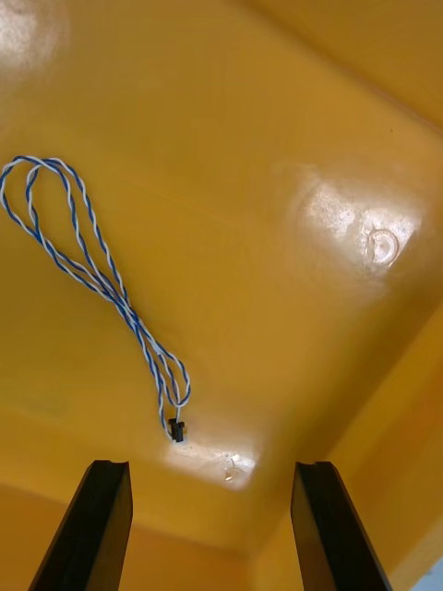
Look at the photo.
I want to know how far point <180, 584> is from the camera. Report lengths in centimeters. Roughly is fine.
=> ~21 cm
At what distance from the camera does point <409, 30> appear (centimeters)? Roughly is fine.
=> ~14 cm
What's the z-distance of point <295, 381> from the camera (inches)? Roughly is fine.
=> ~8 in
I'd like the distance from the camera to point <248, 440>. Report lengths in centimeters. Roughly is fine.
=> ~21 cm
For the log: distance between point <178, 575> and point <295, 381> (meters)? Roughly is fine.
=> ~0.14 m
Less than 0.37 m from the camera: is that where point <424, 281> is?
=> yes
